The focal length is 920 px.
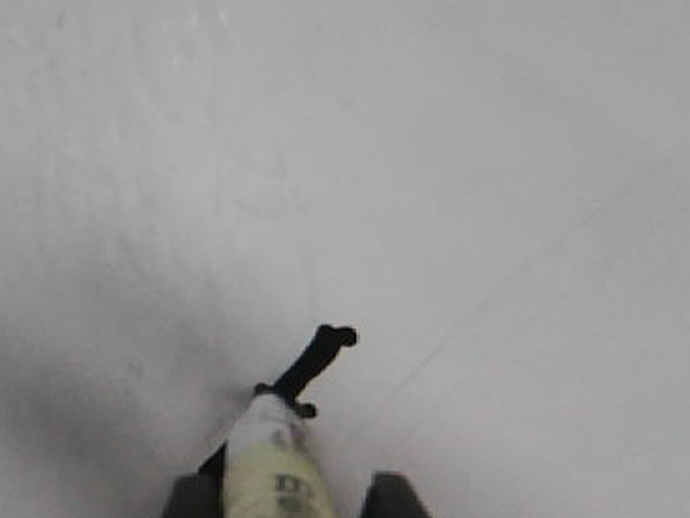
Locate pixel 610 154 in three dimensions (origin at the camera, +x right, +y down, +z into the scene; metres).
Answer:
(0.044, -0.017, 0.157)

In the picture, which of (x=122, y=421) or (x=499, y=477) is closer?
(x=499, y=477)

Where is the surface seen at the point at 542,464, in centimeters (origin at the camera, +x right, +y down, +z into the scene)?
(3.5, 3.7, 16.5)

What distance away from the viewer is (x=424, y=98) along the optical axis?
0.542ft

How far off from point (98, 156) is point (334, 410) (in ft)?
0.232

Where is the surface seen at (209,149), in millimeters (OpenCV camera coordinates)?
(-27, -21, 179)

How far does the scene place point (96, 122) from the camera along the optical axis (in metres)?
0.187

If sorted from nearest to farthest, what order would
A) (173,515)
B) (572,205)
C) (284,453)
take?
1. (173,515)
2. (284,453)
3. (572,205)

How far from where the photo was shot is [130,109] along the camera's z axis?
0.184 meters

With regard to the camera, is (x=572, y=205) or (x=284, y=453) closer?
(x=284, y=453)

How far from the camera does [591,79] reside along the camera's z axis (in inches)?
6.15

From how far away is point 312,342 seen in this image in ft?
0.579

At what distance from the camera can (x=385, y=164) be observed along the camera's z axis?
0.169 m

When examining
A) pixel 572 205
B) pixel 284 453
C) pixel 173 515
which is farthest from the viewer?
pixel 572 205

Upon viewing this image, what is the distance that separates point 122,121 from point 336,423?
0.243 feet

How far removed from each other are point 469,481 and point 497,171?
5.7 cm

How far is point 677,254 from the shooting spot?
0.507 feet

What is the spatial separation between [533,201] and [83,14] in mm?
97

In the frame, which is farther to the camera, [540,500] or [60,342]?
[60,342]

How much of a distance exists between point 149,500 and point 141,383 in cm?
2.5

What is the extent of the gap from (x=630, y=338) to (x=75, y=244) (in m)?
0.111

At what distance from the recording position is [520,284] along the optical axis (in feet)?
0.535

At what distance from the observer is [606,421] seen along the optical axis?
161mm
